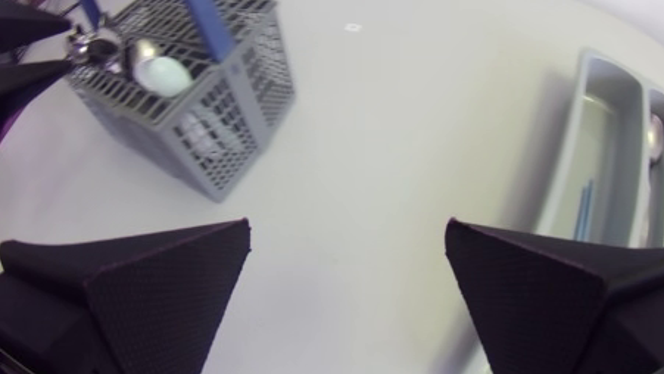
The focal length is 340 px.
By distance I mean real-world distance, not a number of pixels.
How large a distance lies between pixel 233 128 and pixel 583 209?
31.8 centimetres

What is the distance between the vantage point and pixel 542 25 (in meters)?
0.365

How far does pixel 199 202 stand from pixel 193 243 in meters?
0.240

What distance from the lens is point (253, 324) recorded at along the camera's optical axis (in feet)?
0.799

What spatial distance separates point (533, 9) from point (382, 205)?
1.290 ft

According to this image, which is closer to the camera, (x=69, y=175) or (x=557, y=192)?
(x=557, y=192)

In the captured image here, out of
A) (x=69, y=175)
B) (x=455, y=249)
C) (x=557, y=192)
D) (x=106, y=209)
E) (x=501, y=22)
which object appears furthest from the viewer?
(x=501, y=22)

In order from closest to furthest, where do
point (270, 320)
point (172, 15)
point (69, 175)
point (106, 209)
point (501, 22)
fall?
point (270, 320), point (172, 15), point (106, 209), point (69, 175), point (501, 22)

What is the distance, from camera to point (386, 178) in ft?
0.950

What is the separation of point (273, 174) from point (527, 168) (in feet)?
0.778

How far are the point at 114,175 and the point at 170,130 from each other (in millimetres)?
196

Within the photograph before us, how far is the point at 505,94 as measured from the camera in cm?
31.5

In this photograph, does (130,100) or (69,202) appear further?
(69,202)

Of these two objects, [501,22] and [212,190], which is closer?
[212,190]

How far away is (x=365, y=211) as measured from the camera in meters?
0.277

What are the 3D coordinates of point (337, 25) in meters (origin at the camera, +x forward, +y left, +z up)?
(0.404, -0.006, 0.211)

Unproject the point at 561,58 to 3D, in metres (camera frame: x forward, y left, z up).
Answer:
(0.332, -0.295, 0.156)

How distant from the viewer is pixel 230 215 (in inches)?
11.54

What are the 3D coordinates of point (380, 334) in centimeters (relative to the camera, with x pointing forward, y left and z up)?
(22.9, -3.4, -11.0)

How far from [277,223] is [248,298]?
6.9cm

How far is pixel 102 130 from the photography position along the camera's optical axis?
37.5 centimetres

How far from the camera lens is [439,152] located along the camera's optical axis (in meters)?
0.294

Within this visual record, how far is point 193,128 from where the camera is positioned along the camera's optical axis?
0.742 feet
